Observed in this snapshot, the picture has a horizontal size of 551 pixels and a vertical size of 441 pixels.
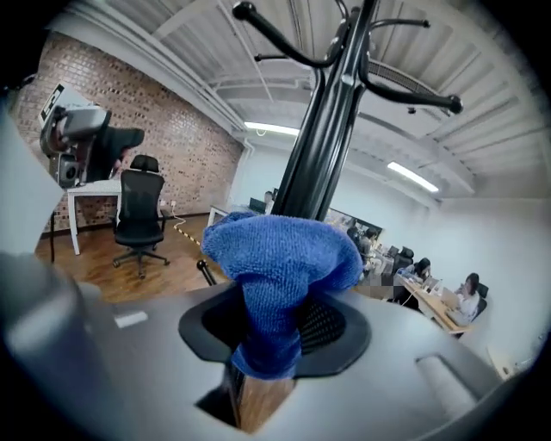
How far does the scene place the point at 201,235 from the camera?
2317 millimetres

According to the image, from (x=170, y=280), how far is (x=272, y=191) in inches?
125.98

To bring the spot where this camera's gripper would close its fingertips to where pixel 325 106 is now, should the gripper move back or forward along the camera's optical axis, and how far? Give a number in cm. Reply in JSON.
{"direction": "back", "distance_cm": 2.2}

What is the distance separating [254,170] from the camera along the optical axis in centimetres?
384.8

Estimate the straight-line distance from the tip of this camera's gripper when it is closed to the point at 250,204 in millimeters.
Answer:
2569

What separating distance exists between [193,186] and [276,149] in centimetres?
251.0

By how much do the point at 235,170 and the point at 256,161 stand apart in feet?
2.577

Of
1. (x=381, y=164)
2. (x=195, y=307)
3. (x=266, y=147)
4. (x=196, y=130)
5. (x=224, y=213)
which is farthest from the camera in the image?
(x=266, y=147)

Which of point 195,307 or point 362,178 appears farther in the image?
point 362,178

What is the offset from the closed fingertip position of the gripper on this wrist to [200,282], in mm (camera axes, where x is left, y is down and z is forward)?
(891, 721, 1187)

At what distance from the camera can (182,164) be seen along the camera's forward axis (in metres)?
2.182

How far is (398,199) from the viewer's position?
283.4 cm

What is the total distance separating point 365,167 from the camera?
2506 mm

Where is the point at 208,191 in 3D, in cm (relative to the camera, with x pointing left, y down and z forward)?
(183.4, -67.5, 322.5)

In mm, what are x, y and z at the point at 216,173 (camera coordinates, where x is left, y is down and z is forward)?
(1643, -1174, 3248)

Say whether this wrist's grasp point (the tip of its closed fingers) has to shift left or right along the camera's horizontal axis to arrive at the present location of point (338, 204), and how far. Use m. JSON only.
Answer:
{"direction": "right", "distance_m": 1.718}

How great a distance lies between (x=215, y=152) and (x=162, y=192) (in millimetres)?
1609

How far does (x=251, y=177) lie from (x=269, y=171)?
0.600 meters

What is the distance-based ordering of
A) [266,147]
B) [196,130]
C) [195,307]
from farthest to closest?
1. [266,147]
2. [196,130]
3. [195,307]

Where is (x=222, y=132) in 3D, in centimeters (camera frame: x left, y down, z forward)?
(136.9, -212.5, 279.1)

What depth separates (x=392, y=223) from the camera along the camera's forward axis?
116.26 inches

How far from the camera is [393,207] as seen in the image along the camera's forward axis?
289.8cm

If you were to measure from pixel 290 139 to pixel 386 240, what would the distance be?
3803mm

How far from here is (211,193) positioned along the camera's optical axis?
3348mm

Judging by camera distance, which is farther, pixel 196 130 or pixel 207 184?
pixel 207 184

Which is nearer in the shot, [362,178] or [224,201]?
[362,178]

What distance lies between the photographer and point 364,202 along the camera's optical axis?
3172 millimetres
